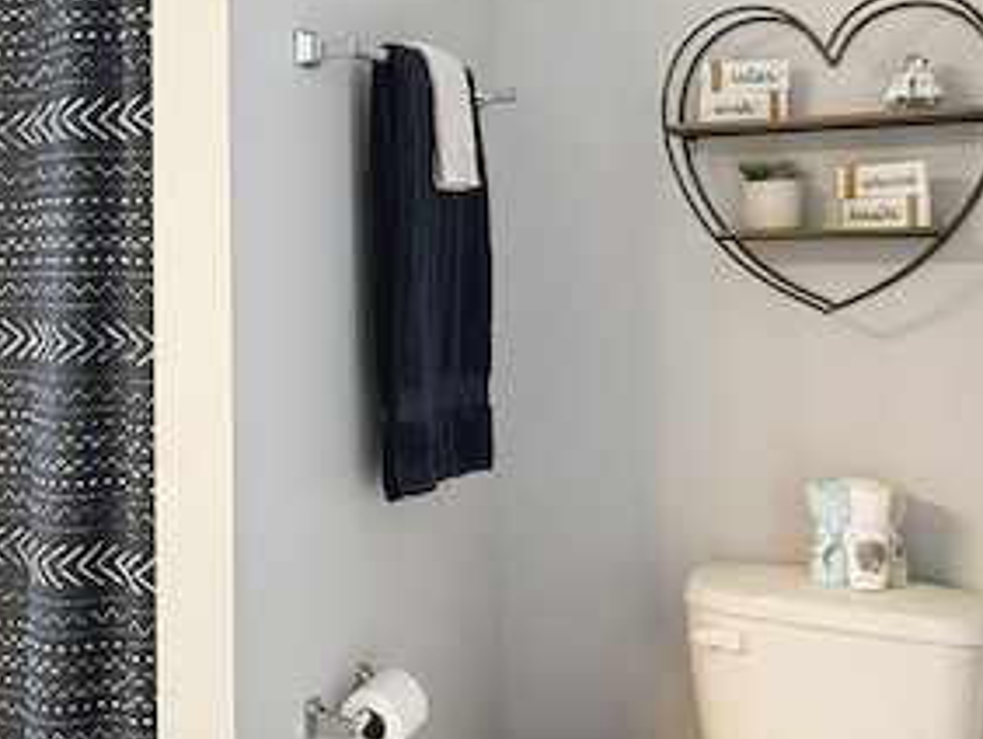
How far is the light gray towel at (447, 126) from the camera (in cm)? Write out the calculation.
Opposite edges: (435, 44), (465, 192)
Physical size: about 23.0 cm
Size in pixels = sqrt((465 - 435)^2 + (192 - 44)^2) = 151 px
Focal length: about 1190 px
Depth = focal length * physical size / size in pixels = 1190 * 23.0 / 151 = 181.3 cm
